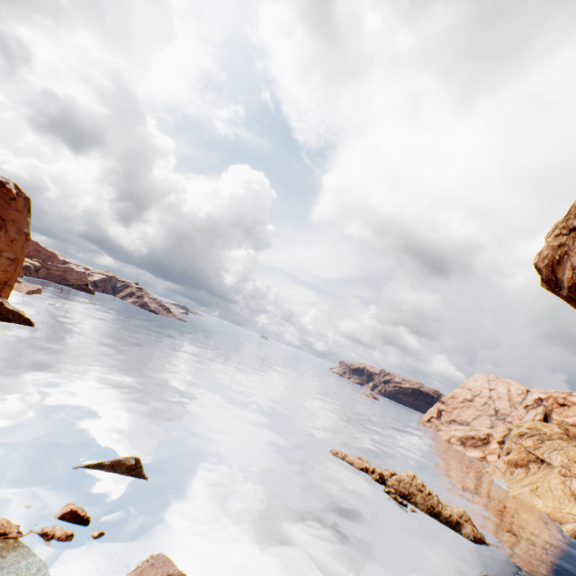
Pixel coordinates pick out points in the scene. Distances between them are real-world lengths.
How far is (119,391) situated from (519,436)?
3235 inches

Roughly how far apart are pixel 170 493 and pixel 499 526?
3995cm

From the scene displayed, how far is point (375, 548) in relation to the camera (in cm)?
2103

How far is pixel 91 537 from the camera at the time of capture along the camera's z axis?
13.4 metres

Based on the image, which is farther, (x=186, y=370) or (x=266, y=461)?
(x=186, y=370)

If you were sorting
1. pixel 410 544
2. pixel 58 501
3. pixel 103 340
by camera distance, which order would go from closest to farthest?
pixel 58 501, pixel 410 544, pixel 103 340

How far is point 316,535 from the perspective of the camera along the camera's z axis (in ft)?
65.1

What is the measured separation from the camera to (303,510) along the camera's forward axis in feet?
72.9

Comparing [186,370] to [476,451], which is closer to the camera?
[186,370]

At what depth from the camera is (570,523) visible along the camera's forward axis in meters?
45.4

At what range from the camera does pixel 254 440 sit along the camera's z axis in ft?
106

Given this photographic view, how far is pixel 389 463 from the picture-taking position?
43.4 meters

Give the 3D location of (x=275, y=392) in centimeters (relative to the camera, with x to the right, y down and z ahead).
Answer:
(-265, 2283, 6272)

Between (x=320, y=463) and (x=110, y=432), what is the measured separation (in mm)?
22364

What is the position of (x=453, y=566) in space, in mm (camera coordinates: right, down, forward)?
(12965, 21868, 22609)

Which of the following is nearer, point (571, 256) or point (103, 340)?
point (571, 256)

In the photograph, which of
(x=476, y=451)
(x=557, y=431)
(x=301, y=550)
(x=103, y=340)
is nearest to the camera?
(x=301, y=550)

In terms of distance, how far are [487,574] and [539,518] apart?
111 ft

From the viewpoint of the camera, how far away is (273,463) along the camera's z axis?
2820cm

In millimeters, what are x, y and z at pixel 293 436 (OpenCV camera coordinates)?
(782, 19912, 38500)

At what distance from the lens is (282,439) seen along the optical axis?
117ft

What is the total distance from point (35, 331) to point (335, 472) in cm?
4422

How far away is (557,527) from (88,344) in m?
76.8
